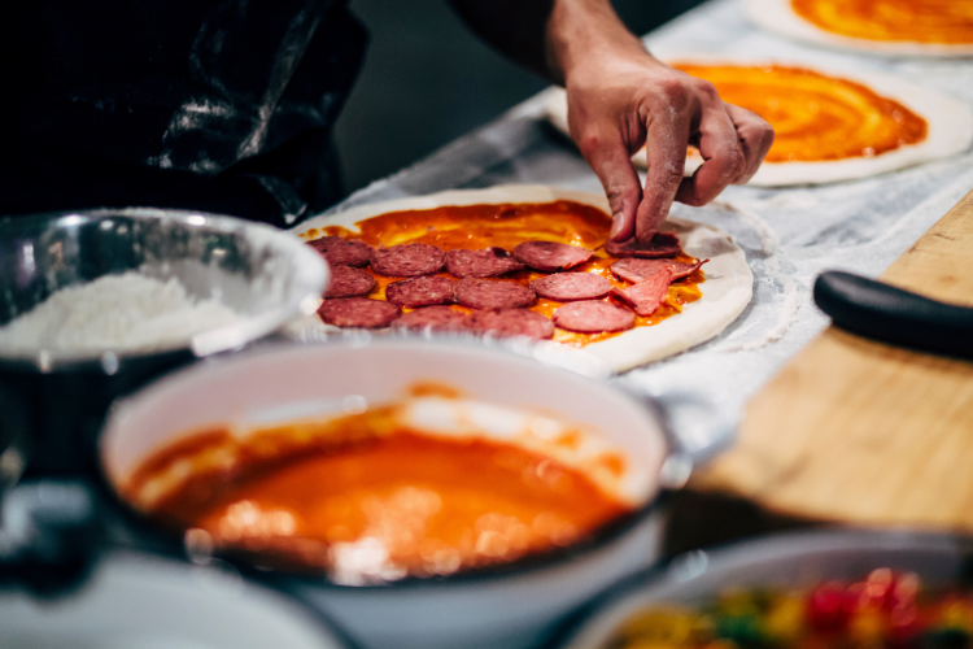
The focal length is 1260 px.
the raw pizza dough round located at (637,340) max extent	29.1 cm
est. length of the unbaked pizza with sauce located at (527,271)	30.9 cm
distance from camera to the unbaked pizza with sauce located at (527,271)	87.0 cm
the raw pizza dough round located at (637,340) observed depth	77.3 cm
